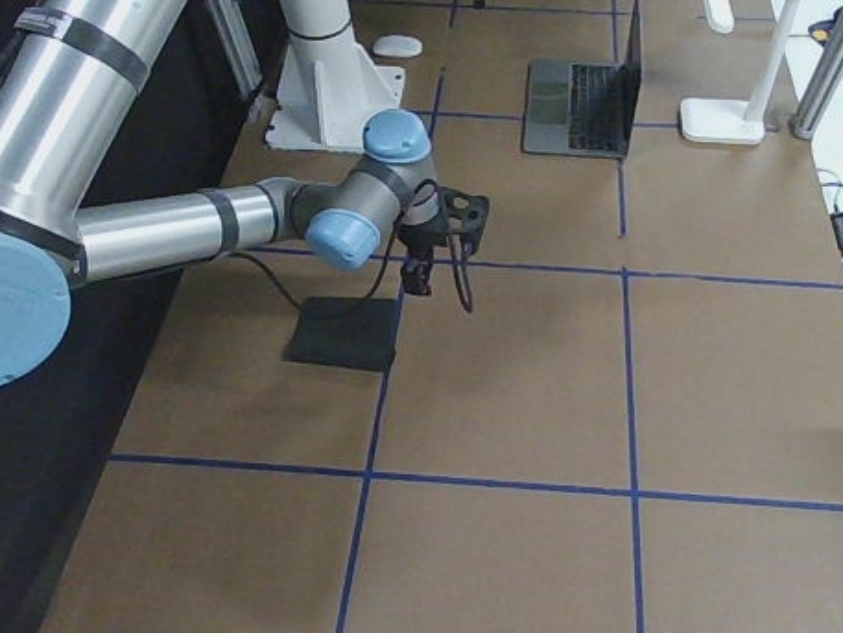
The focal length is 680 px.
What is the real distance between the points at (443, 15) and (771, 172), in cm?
87.7
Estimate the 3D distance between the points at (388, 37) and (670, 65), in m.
0.665
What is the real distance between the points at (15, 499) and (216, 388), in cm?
30.2
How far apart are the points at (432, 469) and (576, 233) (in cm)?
52.2
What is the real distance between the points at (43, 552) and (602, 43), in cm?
148.6
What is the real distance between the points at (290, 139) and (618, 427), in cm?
88.4
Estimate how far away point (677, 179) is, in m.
1.375
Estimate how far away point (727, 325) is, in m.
1.177
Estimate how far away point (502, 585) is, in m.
0.933
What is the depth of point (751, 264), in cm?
125.0
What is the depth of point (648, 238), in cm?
128.5
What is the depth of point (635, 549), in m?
0.960
